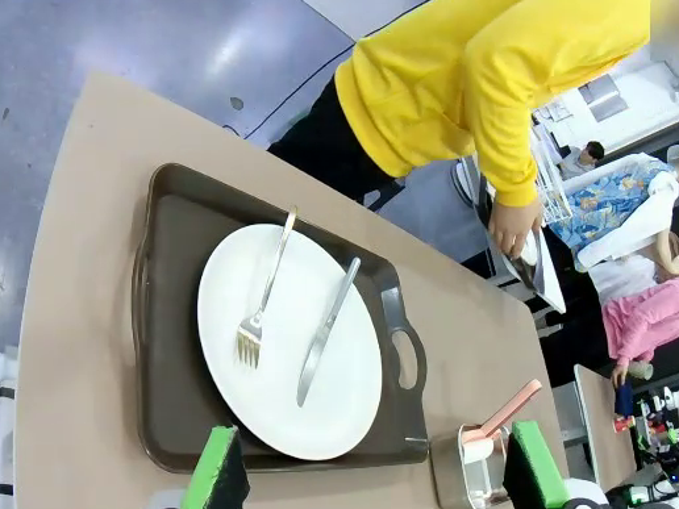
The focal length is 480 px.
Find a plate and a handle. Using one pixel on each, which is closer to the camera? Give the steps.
Plate: pixel (336, 416), depth ≈ 50.0 cm
Handle: pixel (496, 421), depth ≈ 65.4 cm
Comparison: 50.0 < 65.4
Answer: plate
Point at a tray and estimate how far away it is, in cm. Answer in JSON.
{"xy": [192, 208], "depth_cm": 45.7}
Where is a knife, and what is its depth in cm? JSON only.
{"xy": [315, 350], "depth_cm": 51.4}
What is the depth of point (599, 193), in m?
2.074
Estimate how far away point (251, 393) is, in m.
0.426
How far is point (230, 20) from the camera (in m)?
2.069
